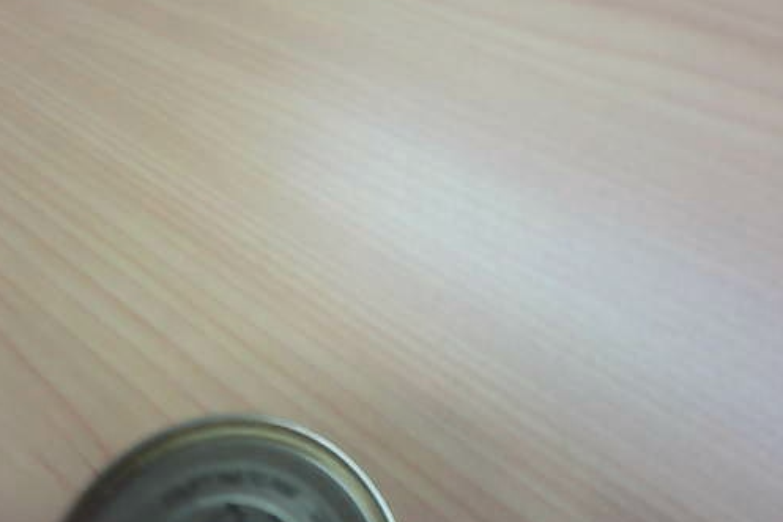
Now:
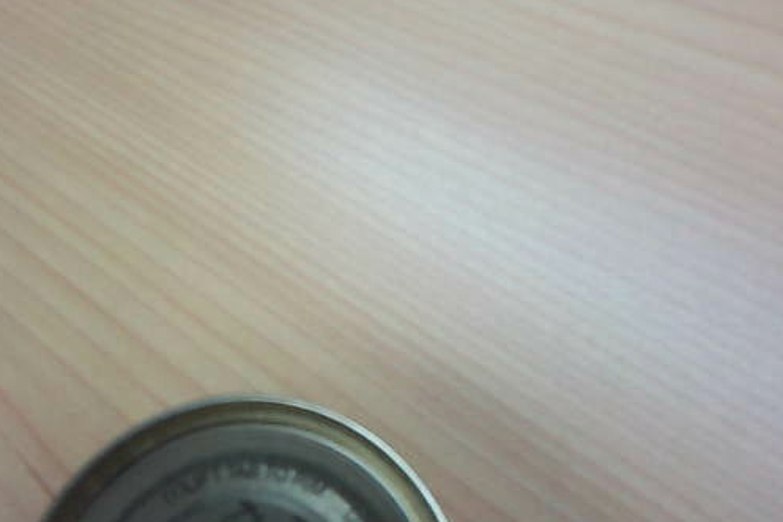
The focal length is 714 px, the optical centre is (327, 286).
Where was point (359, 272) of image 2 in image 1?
[381, 297]
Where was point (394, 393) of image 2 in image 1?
[413, 405]
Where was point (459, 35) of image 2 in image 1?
[469, 89]
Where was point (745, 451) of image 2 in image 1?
[727, 459]
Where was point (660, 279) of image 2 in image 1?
[650, 307]
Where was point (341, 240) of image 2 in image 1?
[364, 269]
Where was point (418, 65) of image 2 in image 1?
[433, 115]
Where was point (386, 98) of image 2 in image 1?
[404, 144]
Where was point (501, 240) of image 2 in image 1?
[508, 271]
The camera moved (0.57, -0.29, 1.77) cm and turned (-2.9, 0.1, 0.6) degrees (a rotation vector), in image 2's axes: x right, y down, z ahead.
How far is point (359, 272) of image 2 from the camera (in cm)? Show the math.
Same point in image 1: (381, 297)
Lens distortion: small
With the camera's turn undone = (381, 297) rotated by (2.9, -0.1, -0.6) degrees = (380, 260)
Disparity in x = 380 - 359 = 21 px
Pixels from centre = 380 - 327 = 53 px
Depth = (focal length · move right - pixels from centre · move ahead) / disparity = (714 · 0.57 - 53 · 1.77) / 21 = (406.98 - 93.81) / 21 = 313.17 / 21 = 14.9 cm
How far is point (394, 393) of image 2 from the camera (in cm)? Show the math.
Same point in image 1: (413, 405)
Lens distortion: small
With the camera's turn undone = (413, 405) rotated by (2.9, -0.1, -0.6) degrees = (412, 367)
Disparity in y = 367 - 393 = -26 px
Pixels from centre = 367 - 286 = 81 px
Depth = (focal length · move down - pixels from centre · move ahead) / disparity = (714 · (-0.29) - 81 · 1.77) / (-26) = (-207.06 - 143.37) / (-26) = -350.43 / (-26) = 13.5 cm
